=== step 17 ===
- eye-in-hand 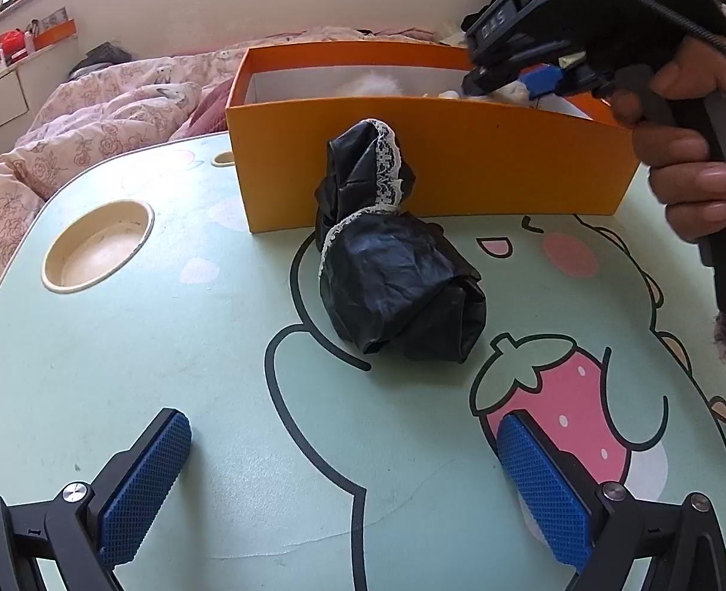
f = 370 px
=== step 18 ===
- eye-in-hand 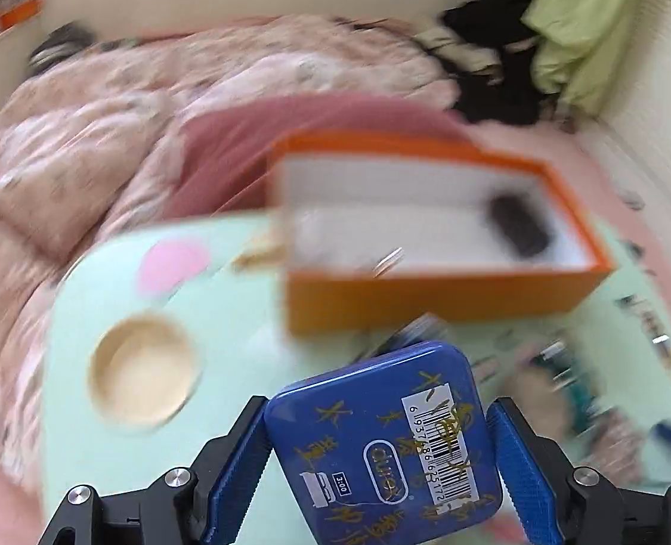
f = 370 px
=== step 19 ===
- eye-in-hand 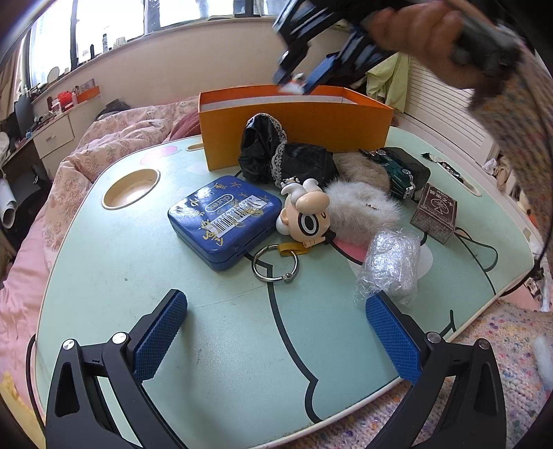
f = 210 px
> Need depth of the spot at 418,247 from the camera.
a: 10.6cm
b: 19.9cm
a
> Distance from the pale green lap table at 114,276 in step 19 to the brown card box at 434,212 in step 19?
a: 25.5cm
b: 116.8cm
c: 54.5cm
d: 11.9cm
a
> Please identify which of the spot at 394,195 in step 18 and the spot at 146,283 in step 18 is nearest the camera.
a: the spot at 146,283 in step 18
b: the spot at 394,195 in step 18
a
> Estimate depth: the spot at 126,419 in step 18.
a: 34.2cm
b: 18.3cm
b
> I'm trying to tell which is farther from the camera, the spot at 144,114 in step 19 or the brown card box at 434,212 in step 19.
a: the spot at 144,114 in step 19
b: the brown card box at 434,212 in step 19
a
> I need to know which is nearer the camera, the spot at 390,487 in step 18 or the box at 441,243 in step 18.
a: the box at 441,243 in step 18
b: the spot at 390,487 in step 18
b
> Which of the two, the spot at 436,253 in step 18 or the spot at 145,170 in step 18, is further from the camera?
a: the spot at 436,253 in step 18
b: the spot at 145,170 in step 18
b
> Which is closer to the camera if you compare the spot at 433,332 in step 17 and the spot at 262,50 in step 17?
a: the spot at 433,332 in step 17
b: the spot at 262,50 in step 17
a
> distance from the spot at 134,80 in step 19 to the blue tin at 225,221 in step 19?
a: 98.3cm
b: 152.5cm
b
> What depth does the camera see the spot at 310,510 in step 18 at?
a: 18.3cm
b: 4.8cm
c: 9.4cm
c
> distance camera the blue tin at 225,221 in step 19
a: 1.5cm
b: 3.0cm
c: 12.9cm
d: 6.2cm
c
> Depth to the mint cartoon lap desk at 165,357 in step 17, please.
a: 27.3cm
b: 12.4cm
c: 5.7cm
b
